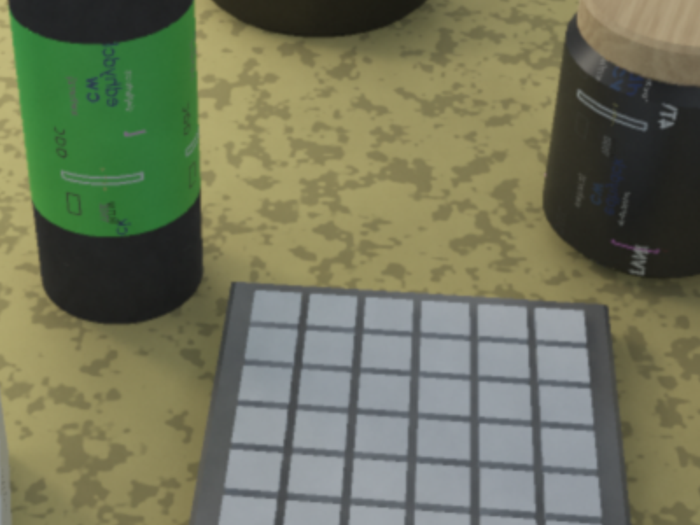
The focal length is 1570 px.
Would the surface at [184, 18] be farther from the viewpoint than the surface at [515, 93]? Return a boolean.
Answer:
False
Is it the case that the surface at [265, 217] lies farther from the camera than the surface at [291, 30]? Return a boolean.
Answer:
False
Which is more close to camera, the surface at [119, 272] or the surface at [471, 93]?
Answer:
surface at [119, 272]
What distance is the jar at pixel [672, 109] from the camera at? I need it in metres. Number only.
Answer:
0.528
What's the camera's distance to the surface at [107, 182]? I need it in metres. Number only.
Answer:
0.511
